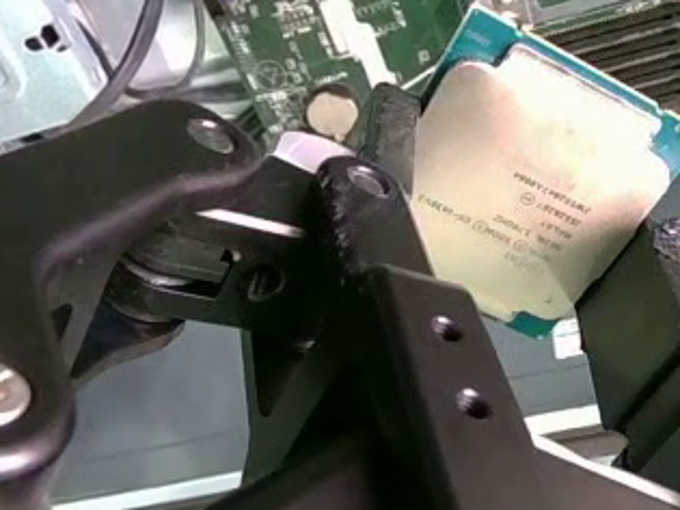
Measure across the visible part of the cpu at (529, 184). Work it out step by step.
Real size ≈ 4.1 cm
Endpoints: (419, 121), (629, 241)
Size in pixels = √((629 - 419)² + (241 - 121)²) = 242 px
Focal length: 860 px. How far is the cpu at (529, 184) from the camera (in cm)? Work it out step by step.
Depth = focal length × real size / size in pixels = 860 × 4.1 / 242 = 14.6 cm
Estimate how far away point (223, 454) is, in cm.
24.7
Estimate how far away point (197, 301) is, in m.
0.11
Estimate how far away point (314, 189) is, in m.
0.11
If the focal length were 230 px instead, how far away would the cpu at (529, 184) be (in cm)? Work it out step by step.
Depth = focal length × real size / size in pixels = 230 × 4.1 / 242 = 3.9 cm
